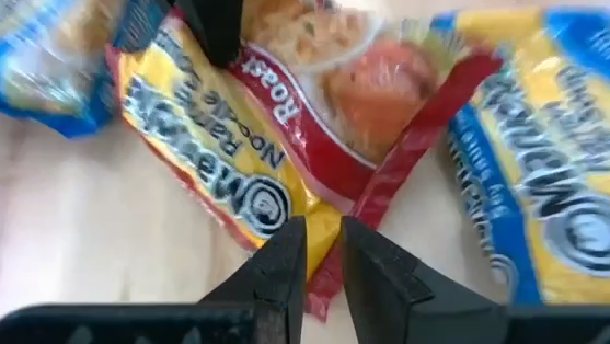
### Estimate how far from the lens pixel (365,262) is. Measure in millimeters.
80mm

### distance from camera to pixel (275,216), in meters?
0.126m

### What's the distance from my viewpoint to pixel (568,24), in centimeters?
14.7cm

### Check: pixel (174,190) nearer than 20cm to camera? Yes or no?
Yes

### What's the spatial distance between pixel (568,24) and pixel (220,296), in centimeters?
17.0cm

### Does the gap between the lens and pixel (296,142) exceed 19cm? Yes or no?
No

